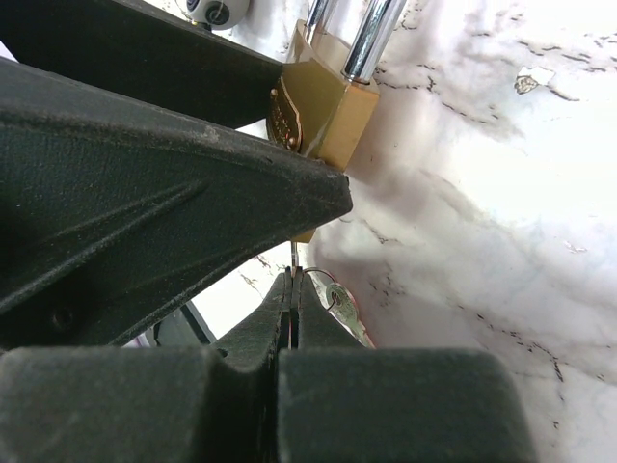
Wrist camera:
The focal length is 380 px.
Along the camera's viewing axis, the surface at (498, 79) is 9 centimeters out.
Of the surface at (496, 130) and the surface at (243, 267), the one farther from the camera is the surface at (243, 267).
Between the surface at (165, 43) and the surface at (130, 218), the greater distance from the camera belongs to the surface at (165, 43).
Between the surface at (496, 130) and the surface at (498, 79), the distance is 1 centimeter.
